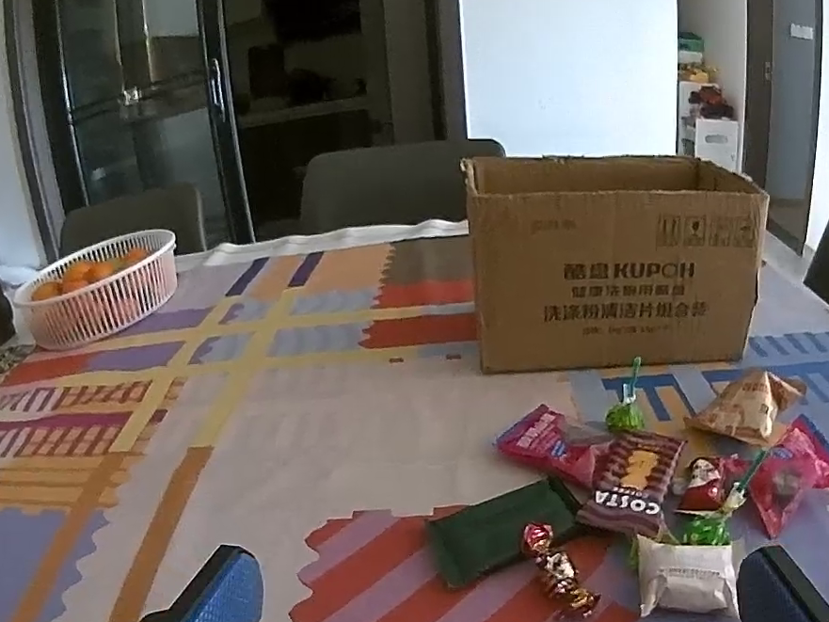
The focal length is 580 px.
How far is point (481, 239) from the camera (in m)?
0.409
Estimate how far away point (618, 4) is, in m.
1.299
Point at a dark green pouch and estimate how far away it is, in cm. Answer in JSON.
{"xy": [471, 542], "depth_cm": 31.2}
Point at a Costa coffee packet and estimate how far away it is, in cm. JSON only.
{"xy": [634, 474], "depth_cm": 33.6}
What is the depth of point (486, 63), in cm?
138.3
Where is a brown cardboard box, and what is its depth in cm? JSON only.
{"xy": [602, 262], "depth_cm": 42.0}
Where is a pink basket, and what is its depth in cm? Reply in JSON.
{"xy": [70, 321], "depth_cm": 56.5}
